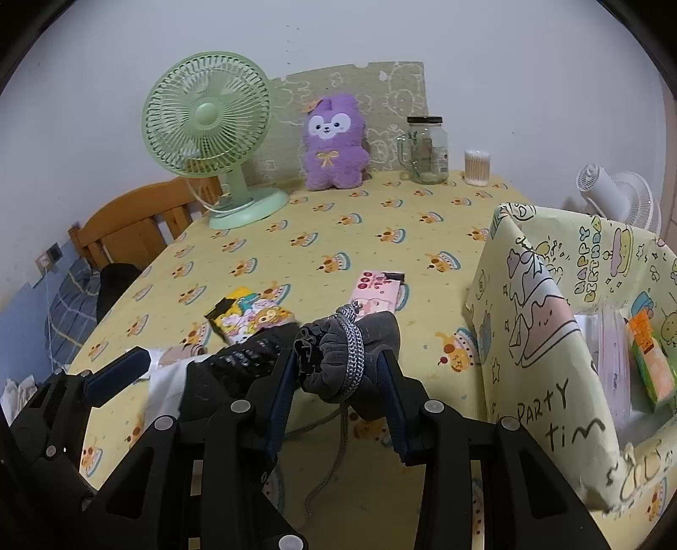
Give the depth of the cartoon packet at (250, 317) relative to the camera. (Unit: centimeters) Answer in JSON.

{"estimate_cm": 20.1}

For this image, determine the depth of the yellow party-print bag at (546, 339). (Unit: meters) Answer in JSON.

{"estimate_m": 0.068}

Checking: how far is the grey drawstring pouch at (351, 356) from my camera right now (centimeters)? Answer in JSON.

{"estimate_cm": 10.5}

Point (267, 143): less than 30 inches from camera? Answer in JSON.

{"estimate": true}

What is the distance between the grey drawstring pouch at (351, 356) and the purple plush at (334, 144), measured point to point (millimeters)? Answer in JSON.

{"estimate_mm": 473}

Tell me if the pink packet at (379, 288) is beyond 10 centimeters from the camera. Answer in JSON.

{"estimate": true}

